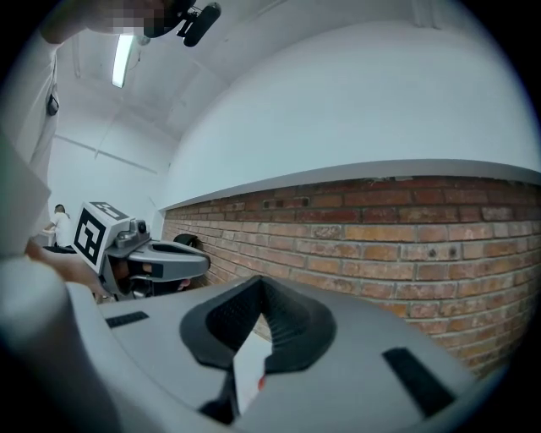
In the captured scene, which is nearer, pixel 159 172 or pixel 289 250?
pixel 289 250

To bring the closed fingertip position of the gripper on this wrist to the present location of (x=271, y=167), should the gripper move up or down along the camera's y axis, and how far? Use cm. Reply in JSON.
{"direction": "up", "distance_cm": 22.9}

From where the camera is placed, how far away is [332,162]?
0.319 m

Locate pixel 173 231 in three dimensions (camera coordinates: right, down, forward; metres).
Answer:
(-1.168, 0.193, 1.366)

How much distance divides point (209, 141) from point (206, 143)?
43 mm

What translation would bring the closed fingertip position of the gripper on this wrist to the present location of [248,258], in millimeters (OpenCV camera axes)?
(-87, 154, 492)

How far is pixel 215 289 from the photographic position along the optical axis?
0.254 ft

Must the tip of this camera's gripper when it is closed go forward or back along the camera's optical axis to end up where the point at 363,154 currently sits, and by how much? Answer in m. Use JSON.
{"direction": "forward", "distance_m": 0.166}

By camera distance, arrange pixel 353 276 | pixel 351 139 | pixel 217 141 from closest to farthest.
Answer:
1. pixel 351 139
2. pixel 353 276
3. pixel 217 141

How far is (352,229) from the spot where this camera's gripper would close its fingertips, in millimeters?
391

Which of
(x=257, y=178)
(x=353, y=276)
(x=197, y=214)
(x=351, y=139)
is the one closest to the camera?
(x=351, y=139)

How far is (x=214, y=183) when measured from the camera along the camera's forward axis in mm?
669

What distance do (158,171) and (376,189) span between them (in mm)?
2759

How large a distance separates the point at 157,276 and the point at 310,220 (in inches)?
18.12

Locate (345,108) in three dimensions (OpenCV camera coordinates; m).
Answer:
(0.259, -0.361, 0.317)

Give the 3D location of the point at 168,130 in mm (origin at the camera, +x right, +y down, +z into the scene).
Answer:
(-1907, -1629, 1806)

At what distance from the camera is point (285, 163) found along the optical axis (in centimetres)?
41.3

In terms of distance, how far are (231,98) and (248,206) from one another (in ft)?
3.764

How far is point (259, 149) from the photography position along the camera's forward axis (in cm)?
50.8

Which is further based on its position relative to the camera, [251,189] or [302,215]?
[251,189]

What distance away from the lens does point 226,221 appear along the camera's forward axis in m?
0.760

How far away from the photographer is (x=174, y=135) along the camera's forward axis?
6.272 feet

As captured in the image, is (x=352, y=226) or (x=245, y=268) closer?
(x=352, y=226)

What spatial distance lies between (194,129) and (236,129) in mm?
1300

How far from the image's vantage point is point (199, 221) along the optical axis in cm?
97.8

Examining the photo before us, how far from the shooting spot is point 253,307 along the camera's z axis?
0.305ft

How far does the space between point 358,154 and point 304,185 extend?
0.250 meters
